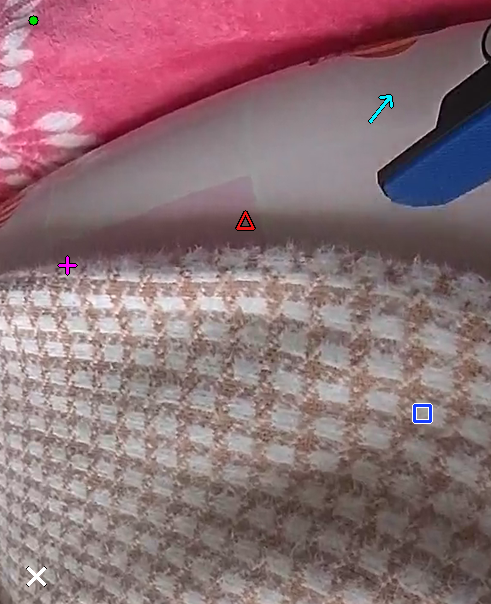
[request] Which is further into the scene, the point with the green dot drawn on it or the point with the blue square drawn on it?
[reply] the point with the green dot drawn on it
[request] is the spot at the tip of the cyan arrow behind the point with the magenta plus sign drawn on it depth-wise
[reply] no
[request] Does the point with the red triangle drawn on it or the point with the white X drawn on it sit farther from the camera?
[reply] the point with the white X drawn on it
